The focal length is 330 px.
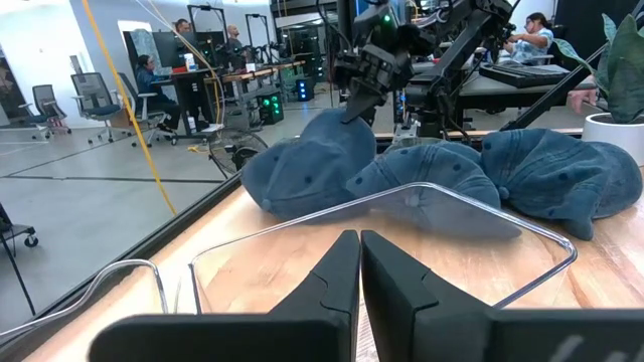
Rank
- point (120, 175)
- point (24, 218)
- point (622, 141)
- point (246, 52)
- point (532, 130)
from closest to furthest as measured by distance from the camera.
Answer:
point (532, 130) → point (622, 141) → point (24, 218) → point (120, 175) → point (246, 52)

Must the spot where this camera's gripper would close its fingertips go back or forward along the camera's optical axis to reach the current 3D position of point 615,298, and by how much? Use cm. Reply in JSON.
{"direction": "forward", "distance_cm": 18.1}

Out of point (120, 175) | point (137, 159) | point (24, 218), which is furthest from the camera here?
point (137, 159)

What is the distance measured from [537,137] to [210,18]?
5.065 meters

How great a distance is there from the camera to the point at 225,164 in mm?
2894

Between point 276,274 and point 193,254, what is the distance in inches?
5.22

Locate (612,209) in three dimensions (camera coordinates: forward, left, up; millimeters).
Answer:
(405, -361, -31)

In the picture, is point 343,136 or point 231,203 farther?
point 231,203

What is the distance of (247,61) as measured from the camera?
16.024 ft

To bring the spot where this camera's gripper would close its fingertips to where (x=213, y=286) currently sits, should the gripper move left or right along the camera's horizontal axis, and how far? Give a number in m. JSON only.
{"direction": "left", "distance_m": 0.137}

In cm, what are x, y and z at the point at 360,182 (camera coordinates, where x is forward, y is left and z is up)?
(44.9, -4.9, 0.3)

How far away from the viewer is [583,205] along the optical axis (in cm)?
36.7

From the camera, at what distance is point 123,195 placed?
3.033 m

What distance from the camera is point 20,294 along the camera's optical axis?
180.0 centimetres

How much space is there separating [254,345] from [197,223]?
52.5 cm

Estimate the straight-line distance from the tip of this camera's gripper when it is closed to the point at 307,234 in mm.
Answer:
350

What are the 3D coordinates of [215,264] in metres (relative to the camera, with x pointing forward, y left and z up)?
(0.410, 0.138, -0.101)

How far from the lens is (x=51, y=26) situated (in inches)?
188.86

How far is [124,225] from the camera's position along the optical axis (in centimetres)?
244.1

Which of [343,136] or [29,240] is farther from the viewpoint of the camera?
[29,240]

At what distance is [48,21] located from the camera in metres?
4.763

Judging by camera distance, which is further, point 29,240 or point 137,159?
point 137,159

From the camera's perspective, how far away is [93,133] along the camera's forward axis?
17.991ft

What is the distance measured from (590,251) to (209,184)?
3.149m

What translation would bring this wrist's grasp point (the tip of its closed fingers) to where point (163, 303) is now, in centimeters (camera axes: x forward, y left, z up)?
(23.9, 18.4, -10.9)

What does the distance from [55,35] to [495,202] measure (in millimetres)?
6572

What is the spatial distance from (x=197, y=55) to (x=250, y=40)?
923 mm
